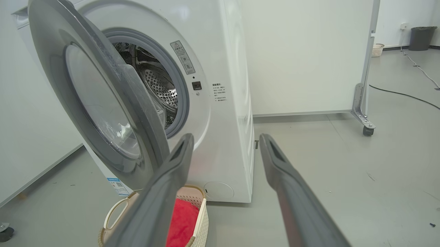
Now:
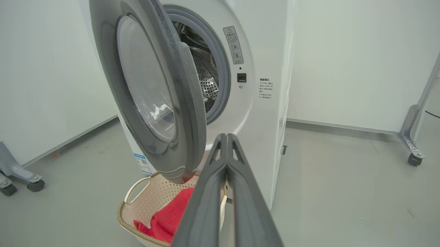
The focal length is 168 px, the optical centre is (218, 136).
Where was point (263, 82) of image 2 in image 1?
[216, 87]
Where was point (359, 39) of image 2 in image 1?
[299, 35]
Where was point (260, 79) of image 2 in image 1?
[213, 85]
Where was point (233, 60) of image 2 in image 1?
[186, 71]
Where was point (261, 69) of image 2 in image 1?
[212, 75]
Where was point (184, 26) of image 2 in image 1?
[132, 45]
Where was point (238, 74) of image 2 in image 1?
[193, 83]
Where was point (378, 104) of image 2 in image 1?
[328, 88]
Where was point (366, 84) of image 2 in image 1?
[314, 73]
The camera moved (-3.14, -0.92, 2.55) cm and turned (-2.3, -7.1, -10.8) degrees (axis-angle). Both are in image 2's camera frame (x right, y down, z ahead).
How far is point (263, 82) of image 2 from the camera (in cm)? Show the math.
Match in image 1: (216, 87)
Lens distortion: small
With the camera's turn undone = (216, 87) rotated by (2.3, 7.1, 10.8) degrees = (247, 82)
Disparity in x = 247 - 263 = -16 px
Pixels from centre = 247 - 218 = 29 px
Depth = (focal length × move right - pixels from centre × move ahead) / disparity = (168 × (-3.14) - 29 × 2.55) / (-16) = (-527.52 - 73.95) / (-16) = -601.47 / (-16) = 37.6 cm
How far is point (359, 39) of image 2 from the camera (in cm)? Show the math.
Match in image 1: (299, 35)
Lens distortion: too large to triangulate
Depth ≈ 65.5 cm
